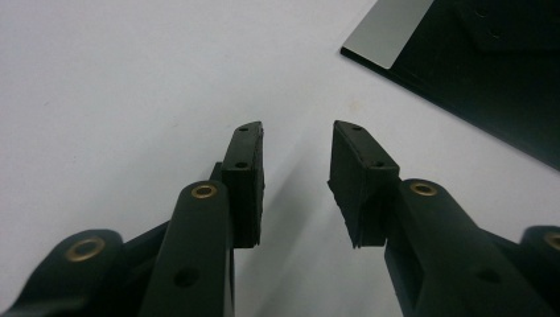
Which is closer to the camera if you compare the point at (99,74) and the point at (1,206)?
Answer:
point at (1,206)
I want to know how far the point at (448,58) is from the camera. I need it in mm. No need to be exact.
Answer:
167
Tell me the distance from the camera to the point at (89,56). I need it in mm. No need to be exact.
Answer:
153
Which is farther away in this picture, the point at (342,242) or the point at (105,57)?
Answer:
point at (105,57)
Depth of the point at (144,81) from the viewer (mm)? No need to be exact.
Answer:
149
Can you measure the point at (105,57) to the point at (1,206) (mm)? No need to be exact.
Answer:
85
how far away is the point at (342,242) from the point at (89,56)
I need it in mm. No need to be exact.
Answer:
161
